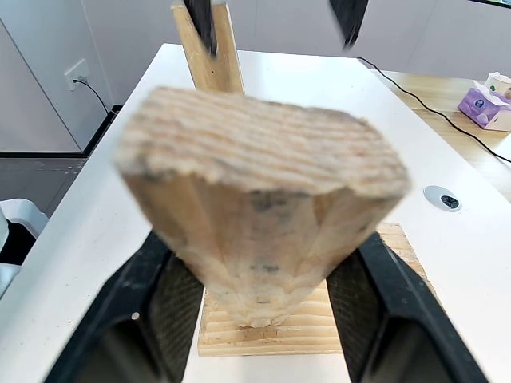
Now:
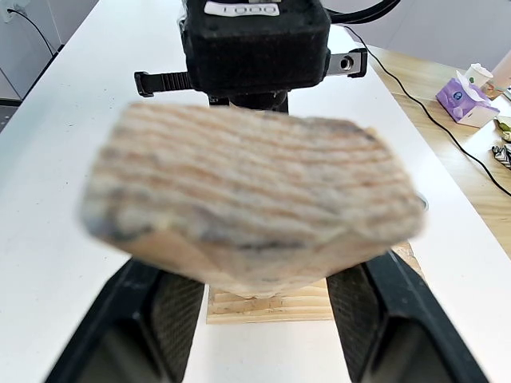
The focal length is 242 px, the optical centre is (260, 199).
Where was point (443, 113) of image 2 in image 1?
[468, 121]
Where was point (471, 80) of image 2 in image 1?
[492, 88]
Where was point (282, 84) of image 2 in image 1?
moved
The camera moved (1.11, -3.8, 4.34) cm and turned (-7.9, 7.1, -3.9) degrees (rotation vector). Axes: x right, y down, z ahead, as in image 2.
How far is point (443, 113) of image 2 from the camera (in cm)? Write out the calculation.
Match in image 1: (468, 121)
Lens distortion: small
With the camera's turn undone = (468, 121) rotated by (7.9, -7.1, 3.9) degrees = (434, 105)
Shift in x = 434 - 443 = -9 px, too small to triangulate
Estimated depth ≈ 61.1 cm
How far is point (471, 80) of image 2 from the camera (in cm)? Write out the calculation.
Match in image 1: (492, 88)
Lens distortion: small
With the camera's turn undone = (492, 88) rotated by (7.9, -7.1, 3.9) degrees = (461, 74)
Shift in x = 461 - 471 = -10 px
Pixels from centre = 461 - 260 = 201 px
Depth = (focal length · move right - pixels from centre · move ahead) / shift = (242 · 1.11 - 201 · 4.34) / (-10) = (268.62 - 872.34) / (-10) = -603.72 / (-10) = 60.4 cm
